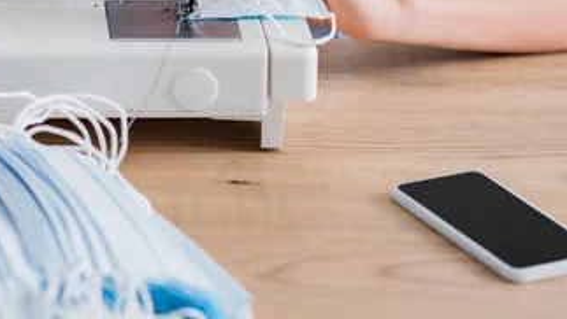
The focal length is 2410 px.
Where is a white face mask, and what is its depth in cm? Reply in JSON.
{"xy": [264, 0], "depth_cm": 156.6}
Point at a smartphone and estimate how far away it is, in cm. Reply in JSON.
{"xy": [497, 226], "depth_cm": 140.8}
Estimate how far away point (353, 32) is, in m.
1.69
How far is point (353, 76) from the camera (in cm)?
165.0
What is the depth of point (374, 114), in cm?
157.9
